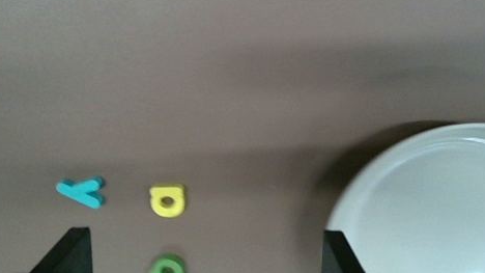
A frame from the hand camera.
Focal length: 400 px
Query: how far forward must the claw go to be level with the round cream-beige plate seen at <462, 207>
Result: 5.3 in
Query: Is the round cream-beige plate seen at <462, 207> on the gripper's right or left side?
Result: right
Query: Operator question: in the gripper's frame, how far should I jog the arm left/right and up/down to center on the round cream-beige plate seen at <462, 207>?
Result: right 7.3 in and down 1.7 in
